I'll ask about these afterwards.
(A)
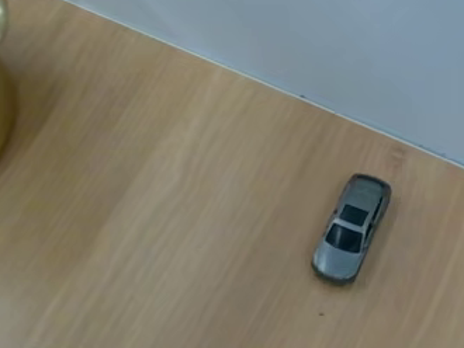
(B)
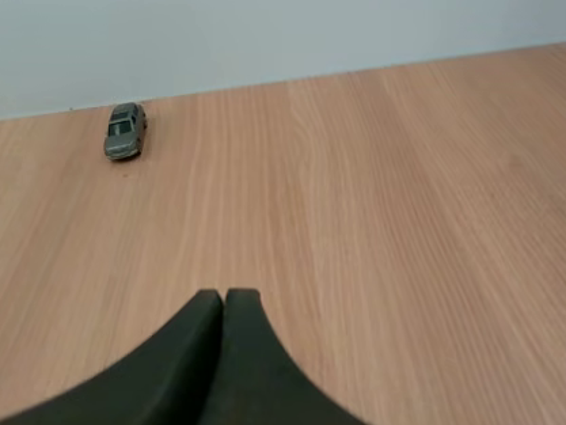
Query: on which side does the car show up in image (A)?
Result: right
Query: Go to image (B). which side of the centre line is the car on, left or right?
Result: left
